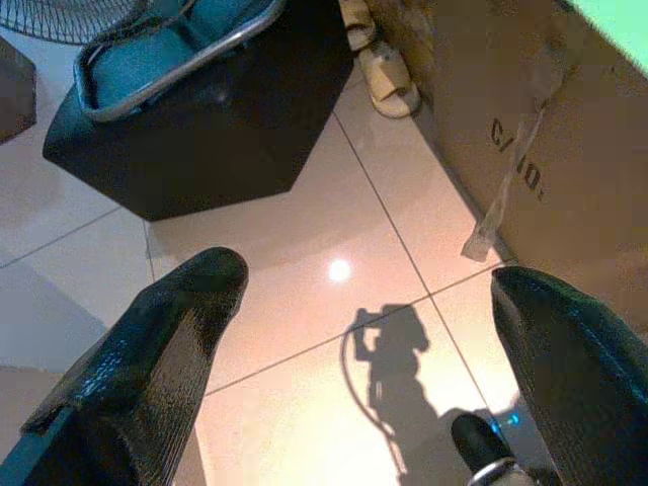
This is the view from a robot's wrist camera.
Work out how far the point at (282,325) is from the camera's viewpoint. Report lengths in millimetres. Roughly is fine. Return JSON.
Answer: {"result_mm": 788}
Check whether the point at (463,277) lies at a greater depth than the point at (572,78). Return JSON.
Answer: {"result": true}
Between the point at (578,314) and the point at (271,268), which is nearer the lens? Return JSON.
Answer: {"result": "point at (578,314)"}
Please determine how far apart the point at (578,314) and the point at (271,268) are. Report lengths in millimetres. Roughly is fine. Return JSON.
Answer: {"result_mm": 788}
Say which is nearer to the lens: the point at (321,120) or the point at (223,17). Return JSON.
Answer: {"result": "point at (223,17)"}
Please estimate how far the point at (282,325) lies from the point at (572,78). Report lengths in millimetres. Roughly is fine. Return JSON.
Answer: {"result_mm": 615}
